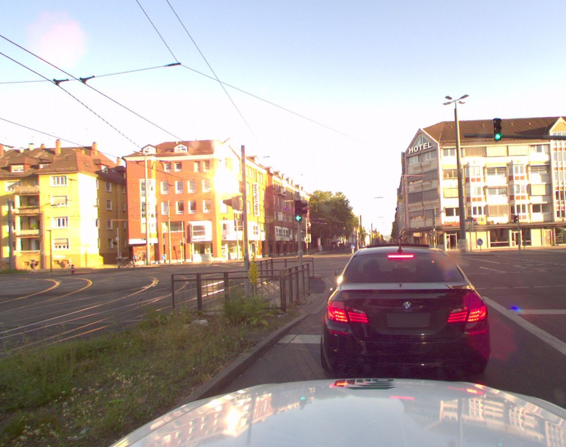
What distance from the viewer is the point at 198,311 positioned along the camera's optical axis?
8.52 meters

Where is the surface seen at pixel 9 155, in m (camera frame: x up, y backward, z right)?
(11.69, -77.92, -47.40)

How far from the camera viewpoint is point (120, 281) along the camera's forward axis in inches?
877

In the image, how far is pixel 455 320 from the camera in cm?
312

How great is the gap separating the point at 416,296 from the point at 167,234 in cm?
6277

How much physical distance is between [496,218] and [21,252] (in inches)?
2905

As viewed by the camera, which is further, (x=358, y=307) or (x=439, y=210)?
(x=439, y=210)

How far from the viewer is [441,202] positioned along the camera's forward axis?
52225 mm

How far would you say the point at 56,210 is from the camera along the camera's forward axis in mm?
65364

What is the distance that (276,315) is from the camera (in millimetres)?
7652

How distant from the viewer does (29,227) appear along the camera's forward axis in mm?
69100

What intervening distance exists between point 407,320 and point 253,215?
6395cm

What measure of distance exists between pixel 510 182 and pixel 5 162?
85264mm

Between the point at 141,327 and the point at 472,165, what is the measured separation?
55.1 meters

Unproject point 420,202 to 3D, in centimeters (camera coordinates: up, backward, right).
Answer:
(331, -5562, 2215)

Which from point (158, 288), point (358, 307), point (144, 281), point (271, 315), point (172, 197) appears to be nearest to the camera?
point (358, 307)

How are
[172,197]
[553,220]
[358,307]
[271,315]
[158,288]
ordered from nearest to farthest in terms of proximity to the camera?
1. [358,307]
2. [271,315]
3. [158,288]
4. [553,220]
5. [172,197]

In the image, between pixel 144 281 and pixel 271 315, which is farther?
pixel 144 281

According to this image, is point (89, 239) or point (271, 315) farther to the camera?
point (89, 239)

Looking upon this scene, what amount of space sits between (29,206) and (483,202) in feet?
238

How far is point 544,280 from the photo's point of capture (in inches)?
444

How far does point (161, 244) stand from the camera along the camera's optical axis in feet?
207

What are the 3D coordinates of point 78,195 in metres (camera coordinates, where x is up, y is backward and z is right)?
(4.07, -64.91, -30.66)
